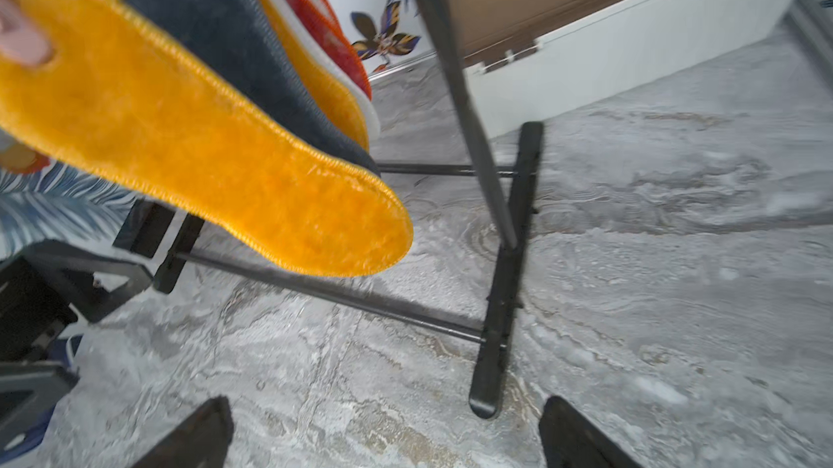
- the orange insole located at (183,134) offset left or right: 7.9 cm to the left.
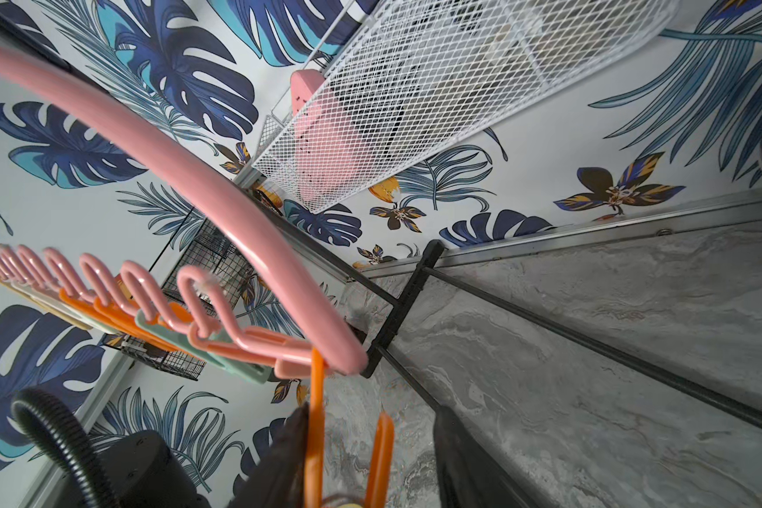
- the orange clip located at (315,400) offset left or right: 1.8 cm to the left.
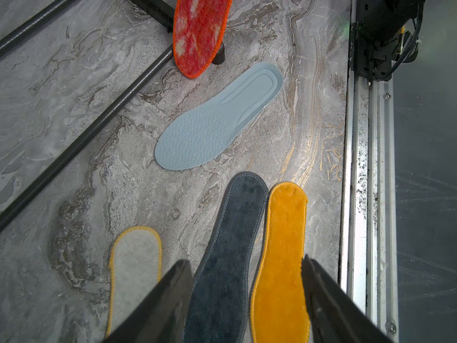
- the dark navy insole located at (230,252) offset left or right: 2.5 cm to the left.
